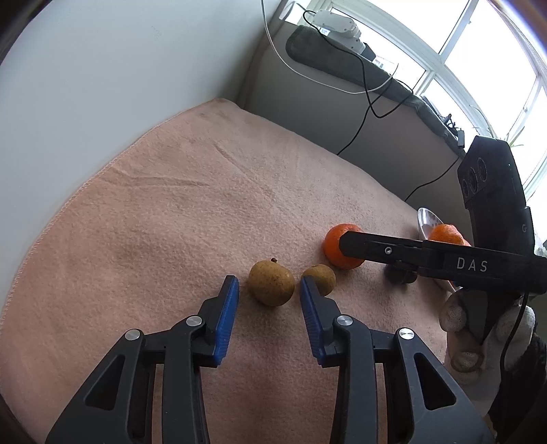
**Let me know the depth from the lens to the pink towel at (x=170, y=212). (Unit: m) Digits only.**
0.142

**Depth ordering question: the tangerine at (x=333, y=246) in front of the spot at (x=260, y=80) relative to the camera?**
yes

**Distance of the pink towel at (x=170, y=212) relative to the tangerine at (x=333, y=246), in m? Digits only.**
0.130

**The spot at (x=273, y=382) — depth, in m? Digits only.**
0.098

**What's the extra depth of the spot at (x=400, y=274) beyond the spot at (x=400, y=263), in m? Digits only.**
0.064

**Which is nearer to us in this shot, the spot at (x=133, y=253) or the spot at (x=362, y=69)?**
spot at (x=133, y=253)

